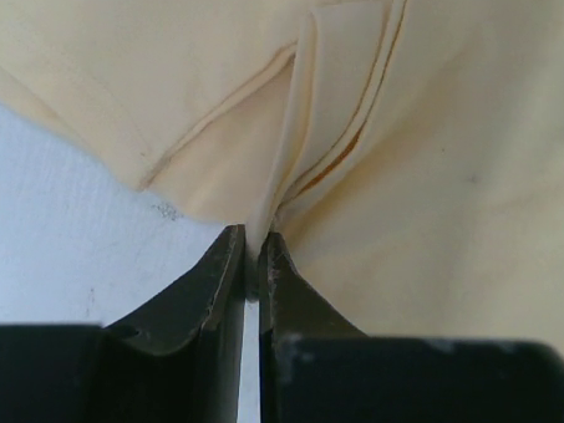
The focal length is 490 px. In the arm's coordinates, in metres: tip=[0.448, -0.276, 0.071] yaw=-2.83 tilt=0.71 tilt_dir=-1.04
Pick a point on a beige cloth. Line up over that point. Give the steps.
Beige cloth: pixel (410, 75)
Spot straight below the gripper: (281, 205)
Offset right in the picture ≈ 0.047 m
Offset up in the picture ≈ 0.050 m
Picture right, in the arm's axes = (cos(yaw), sin(yaw)) = (cos(-2.83), sin(-2.83)) = (-0.952, -0.307)
Picture up, in the arm's axes = (-sin(yaw), cos(yaw)) = (0.307, -0.952)
Move = offset right × picture right + offset up × picture up = 0.047 × (-0.952, -0.307) + 0.050 × (0.307, -0.952) = (-0.029, -0.062) m
New position = tip + move = (0.448, -0.276) + (-0.029, -0.062) = (0.419, -0.338) m
Length of the move = √((-0.029)² + (-0.062)²) = 0.068 m
Lined up before the move (within 0.02 m)? 0.068 ≥ 0.02, so no
